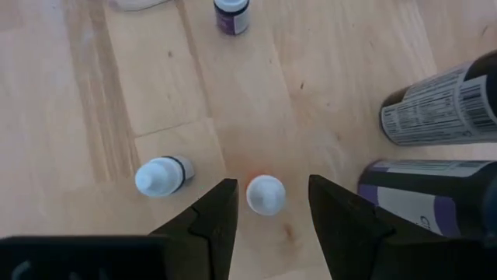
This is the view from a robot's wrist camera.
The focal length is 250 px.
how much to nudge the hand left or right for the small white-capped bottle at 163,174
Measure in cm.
It's 4.7 cm to the left.
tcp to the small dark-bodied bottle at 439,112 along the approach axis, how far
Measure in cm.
About 0.8 cm, forward only.
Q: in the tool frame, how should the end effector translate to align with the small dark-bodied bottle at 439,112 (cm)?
7.1 cm to the right and 2.9 cm up.
